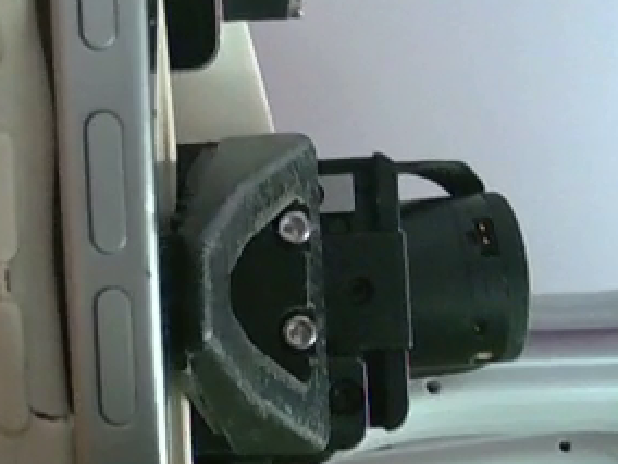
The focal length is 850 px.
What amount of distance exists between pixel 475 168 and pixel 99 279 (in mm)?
704

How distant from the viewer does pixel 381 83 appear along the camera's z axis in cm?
74.1

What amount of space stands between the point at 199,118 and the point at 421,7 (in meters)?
0.547

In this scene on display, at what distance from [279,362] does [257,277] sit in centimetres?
1.7

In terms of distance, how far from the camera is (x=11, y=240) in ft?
0.237

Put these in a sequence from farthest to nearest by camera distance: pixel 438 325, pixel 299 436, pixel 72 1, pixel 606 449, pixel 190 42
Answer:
pixel 606 449, pixel 438 325, pixel 190 42, pixel 299 436, pixel 72 1

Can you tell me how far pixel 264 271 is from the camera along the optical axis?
16.7 cm

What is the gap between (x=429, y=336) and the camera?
26.9 cm

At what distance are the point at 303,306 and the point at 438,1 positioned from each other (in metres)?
0.595

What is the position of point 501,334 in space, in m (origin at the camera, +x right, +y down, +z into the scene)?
(0.057, 0.031, 0.272)

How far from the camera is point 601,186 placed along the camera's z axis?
29.73 inches

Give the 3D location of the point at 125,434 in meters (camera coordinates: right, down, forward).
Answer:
(-0.017, 0.018, 0.075)

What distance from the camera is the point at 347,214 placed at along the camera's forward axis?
8.07 inches

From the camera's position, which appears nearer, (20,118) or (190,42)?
(20,118)

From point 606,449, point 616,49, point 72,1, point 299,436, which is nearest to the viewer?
point 72,1

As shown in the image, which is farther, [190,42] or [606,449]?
[606,449]

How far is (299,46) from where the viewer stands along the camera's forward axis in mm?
735

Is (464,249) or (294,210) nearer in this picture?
(294,210)

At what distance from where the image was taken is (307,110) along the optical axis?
750 mm

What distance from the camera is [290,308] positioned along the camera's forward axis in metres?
0.168

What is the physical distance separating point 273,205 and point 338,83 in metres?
0.596

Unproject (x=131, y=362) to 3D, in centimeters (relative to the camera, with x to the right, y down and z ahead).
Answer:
(-1.6, 1.2, 7.5)
